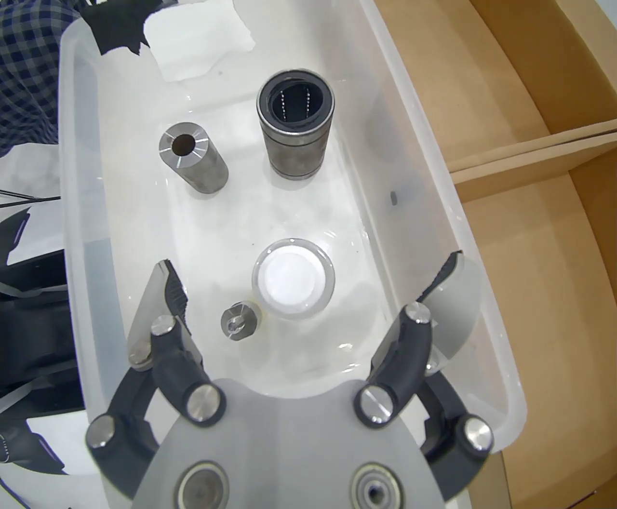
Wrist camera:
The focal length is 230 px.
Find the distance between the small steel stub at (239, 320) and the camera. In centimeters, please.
Around 15.0 cm

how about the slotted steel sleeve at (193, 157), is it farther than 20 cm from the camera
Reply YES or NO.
NO

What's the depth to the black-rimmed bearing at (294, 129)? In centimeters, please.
Around 14.7 cm

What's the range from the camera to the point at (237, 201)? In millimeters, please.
Around 213 mm

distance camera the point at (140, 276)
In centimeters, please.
Around 20.1 cm

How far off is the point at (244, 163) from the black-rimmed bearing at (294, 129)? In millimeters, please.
Around 87 mm

